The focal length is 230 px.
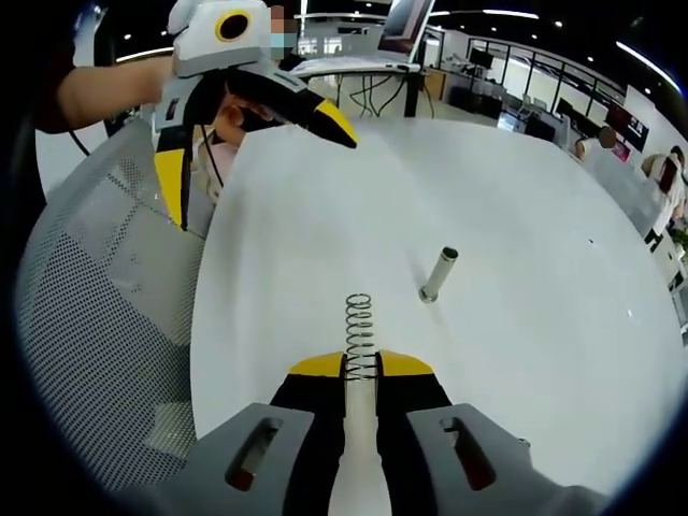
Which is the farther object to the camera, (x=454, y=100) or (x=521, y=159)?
(x=454, y=100)

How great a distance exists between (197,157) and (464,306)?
1.266m

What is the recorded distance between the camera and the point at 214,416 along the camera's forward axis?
11.1cm

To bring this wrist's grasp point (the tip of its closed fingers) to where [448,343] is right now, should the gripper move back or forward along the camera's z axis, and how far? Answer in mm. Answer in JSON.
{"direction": "forward", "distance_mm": 32}

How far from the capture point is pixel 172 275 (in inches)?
7.34

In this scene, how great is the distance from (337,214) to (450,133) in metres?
0.402

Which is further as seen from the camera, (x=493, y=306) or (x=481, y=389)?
(x=493, y=306)

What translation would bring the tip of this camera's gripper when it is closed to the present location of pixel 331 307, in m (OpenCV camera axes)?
(-0.021, -0.019, 0.051)

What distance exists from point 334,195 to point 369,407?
22.9 centimetres

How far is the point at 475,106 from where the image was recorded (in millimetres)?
3609

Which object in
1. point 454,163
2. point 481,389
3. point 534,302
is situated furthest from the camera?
point 454,163

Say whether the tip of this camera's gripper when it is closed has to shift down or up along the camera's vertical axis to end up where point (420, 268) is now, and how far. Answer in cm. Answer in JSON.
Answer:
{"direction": "up", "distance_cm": 4.9}

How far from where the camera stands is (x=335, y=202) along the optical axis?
26.2 cm

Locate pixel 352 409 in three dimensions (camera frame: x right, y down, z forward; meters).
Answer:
(-0.001, 0.104, 0.127)

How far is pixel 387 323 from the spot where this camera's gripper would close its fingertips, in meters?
0.050

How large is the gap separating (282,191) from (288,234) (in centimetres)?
8.1

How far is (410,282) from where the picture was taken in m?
0.194

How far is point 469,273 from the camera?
0.657 feet

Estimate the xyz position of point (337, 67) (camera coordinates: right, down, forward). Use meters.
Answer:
(-0.031, -0.353, 0.324)

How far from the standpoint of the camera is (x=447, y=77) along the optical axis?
3.438m

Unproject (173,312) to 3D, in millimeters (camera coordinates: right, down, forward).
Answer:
(-180, 59, 170)

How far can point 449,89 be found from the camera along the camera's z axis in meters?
3.614

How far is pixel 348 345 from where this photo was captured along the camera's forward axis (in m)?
0.157

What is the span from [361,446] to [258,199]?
28.1cm

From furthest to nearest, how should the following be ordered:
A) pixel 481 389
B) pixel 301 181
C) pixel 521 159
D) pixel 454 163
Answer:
pixel 521 159, pixel 454 163, pixel 301 181, pixel 481 389

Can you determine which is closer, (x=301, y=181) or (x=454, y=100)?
(x=301, y=181)

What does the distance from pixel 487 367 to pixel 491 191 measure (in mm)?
265
